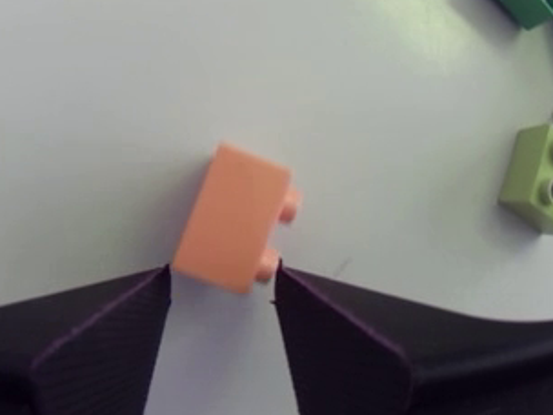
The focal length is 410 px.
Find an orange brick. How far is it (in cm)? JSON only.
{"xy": [237, 217], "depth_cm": 9.4}
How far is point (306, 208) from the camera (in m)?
0.12
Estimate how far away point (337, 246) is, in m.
0.12
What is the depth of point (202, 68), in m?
0.13
